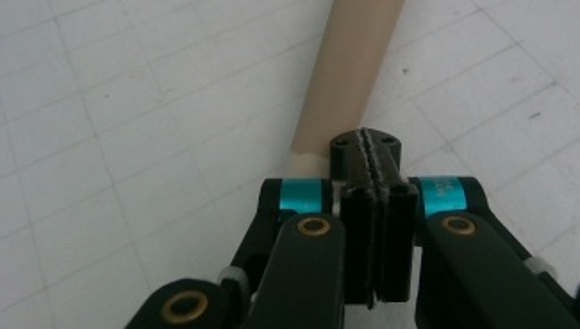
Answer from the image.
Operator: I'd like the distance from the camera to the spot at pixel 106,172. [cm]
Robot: 12.2 cm
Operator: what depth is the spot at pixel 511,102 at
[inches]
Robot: 4.8 in
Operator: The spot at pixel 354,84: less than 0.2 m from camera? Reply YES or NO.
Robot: YES
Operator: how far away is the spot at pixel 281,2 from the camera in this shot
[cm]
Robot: 14.8 cm
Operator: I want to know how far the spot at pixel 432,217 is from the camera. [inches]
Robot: 2.6 in
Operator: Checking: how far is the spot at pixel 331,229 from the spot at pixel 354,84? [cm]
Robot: 5.7 cm
